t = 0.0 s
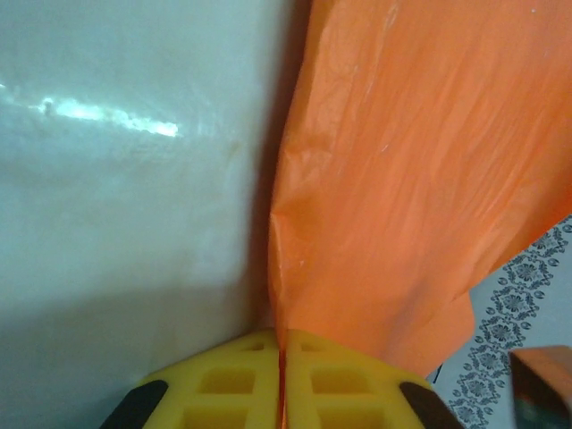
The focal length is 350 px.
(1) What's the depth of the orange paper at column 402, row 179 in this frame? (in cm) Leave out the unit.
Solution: 11.5
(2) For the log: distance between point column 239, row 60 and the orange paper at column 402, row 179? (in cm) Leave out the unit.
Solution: 7.5
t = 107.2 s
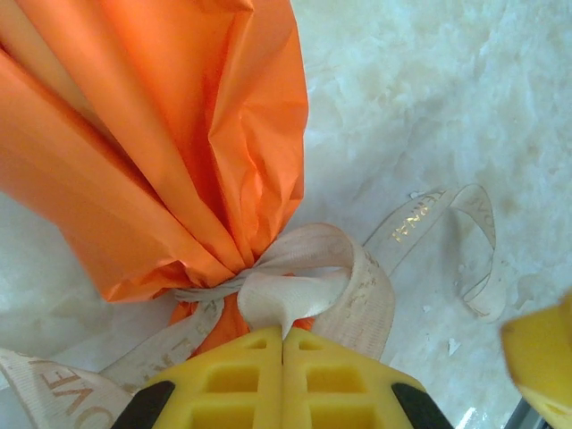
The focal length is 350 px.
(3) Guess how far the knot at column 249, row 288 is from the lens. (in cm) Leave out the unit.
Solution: 9.1
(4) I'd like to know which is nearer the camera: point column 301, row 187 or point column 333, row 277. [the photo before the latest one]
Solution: point column 301, row 187
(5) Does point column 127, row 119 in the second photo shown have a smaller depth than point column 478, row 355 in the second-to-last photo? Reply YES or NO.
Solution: YES
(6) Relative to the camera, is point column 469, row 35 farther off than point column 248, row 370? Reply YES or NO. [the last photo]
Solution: YES
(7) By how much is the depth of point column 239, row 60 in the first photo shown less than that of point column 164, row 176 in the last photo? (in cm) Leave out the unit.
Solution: 4.3
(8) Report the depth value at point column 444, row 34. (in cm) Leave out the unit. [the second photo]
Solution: 26.2
